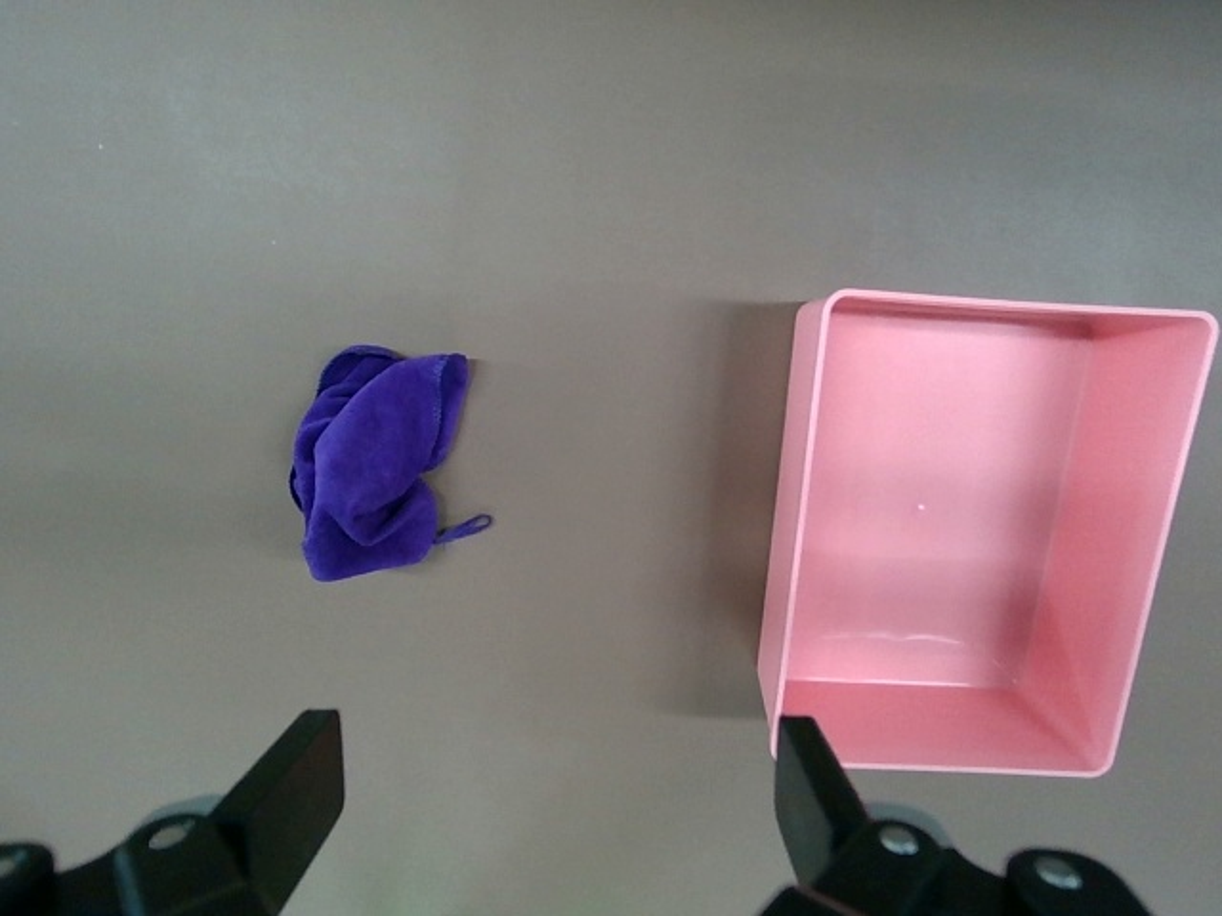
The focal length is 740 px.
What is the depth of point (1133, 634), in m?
0.488
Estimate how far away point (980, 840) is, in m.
0.637
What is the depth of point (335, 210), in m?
0.515
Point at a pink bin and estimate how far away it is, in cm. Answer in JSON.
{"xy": [986, 449], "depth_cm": 55.5}
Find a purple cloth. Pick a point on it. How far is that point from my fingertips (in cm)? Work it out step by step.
Where the fingertips would meet: at (567, 729), depth: about 16.4 cm
Purple cloth: at (379, 424), depth: about 49.8 cm
Ahead = object depth - fingertip depth = 49.8 - 16.4 = 33.4 cm
Right of the fingertips: about -14.9 cm
Down from the fingertips: about -8.4 cm
Straight-line distance = sqrt(ahead^2 + right^2 + down^2) = sqrt(33.4^2 + (-14.9)^2 + (-8.4)^2) = 37.5 cm
